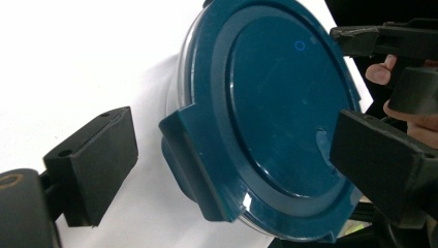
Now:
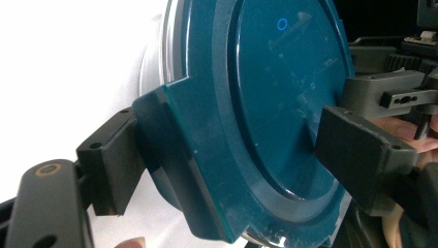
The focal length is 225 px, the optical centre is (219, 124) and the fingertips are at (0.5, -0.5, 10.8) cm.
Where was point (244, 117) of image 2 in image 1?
[239, 131]
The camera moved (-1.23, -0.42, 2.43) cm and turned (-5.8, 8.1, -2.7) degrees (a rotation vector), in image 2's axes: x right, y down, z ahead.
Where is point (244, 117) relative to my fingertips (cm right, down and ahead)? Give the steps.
Same point in image 1: (239, 131)
Lens distortion: small
With the camera's turn undone = (239, 131) rotated by (5.8, -8.1, 2.7) degrees = (207, 108)
Disparity in x = 207 - 244 = -37 px
Pixels from centre = 207 - 219 = -12 px
Depth = (focal length * move right - pixels from centre * move ahead) / disparity = (225 * (-1.23) - (-12) * 2.43) / (-37) = (-276.75 - (-29.16)) / (-37) = -247.59 / (-37) = 6.7 cm
Right of the camera = (x - centre x) * depth / focal length = (244 - 219) * 6.7 / 225 = 0.7 cm
Down from the camera = (y - centre y) * depth / focal length = (117 - 124) * 6.7 / 225 = -0.2 cm
Offset = (right, down, depth) - fingertips = (0.7, -0.2, 6.7) - (0.5, -0.5, 10.8) = (0.2, 0.3, -4.1) cm
Would the fingertips close on that exact spot? maybe
